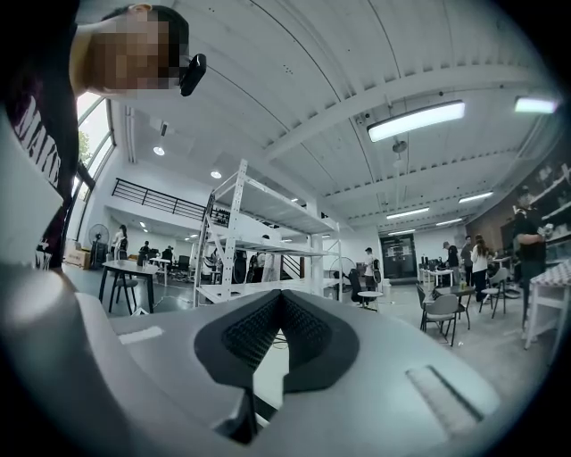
How far away does the shelving rack at column 260, row 242 sit from the point where this was shot? Answer in a sentence.
The distance from the camera to the shelving rack at column 260, row 242 is 0.92 meters.

Can you tell me whether the spot at column 410, row 243 or the spot at column 397, row 299 is closer to the camera? Answer in a sentence.
Of the two, the spot at column 410, row 243 and the spot at column 397, row 299, the one nearest the camera is the spot at column 397, row 299.

Compute the depth of the spot at column 390, row 286 in camera coordinates. Answer in a sentence.
The distance between the lens and the spot at column 390, row 286 is 3.88 meters.

Range to the spot at column 391, row 116? Answer in a sentence.
From the viewpoint of this photo, the spot at column 391, row 116 is 1.15 meters away.

Please report the distance between the lens and the spot at column 257, row 287. Answer in a sentence.
The spot at column 257, row 287 appears at a camera distance of 1.19 meters.

How far does the camera sit from the spot at column 396, row 245? Answer in a sentence.
The camera is separated from the spot at column 396, row 245 by 4.20 meters.

What's the straight distance from the spot at column 396, row 245 over to the shelving rack at column 260, row 242? Answer in a sentence.
The spot at column 396, row 245 and the shelving rack at column 260, row 242 sit about 5.48 meters from each other.

